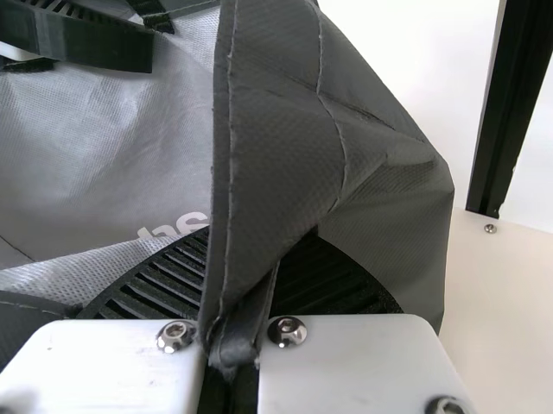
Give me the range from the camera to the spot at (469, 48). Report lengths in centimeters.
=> about 31 centimeters
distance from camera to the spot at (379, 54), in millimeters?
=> about 365 millimeters
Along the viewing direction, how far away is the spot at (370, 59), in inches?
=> about 15 inches
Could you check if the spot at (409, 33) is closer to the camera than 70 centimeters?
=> yep
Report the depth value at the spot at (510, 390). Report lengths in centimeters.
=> about 32 centimeters
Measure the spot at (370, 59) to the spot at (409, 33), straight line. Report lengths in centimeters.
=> about 5 centimeters
